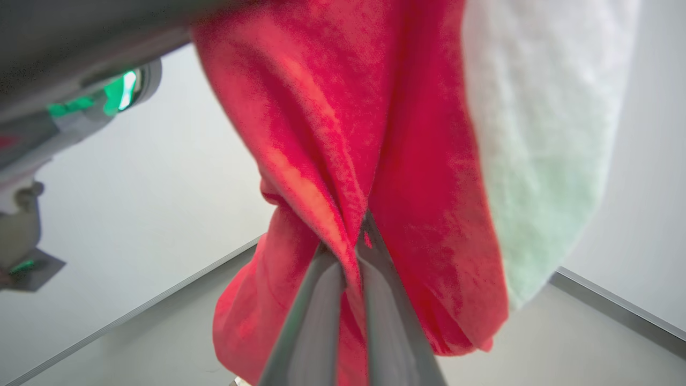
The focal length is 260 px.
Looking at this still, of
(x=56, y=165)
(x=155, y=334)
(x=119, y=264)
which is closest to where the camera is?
(x=56, y=165)

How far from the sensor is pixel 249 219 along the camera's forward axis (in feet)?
2.004

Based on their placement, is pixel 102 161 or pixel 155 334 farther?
pixel 155 334

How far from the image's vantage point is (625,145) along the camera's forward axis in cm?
40.4

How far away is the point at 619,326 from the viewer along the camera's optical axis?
53.8 cm

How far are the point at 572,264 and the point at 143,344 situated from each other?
894 millimetres

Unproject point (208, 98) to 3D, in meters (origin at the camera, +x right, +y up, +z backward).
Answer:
(-0.223, 0.155, -0.437)

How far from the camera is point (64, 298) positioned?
0.427 meters

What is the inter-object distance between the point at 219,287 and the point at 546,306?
2.484 ft

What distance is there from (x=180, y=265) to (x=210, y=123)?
307 millimetres

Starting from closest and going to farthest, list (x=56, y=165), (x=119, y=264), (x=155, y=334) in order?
1. (x=56, y=165)
2. (x=119, y=264)
3. (x=155, y=334)

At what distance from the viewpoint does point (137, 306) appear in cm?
52.5

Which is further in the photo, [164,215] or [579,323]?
[579,323]

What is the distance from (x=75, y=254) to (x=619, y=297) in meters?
0.998

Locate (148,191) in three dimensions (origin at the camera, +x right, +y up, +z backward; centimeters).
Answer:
(-32.3, 0.0, -43.3)

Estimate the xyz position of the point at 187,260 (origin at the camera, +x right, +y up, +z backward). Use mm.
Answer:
(-325, -145, -549)

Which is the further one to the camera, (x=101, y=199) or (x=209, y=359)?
(x=209, y=359)

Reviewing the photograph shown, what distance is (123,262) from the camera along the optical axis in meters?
0.462

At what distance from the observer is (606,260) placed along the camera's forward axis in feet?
1.612

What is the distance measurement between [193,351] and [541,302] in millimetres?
751

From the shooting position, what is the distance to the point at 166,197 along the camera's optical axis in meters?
0.458

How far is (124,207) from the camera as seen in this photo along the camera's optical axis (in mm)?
422

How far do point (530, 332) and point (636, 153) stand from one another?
0.389m
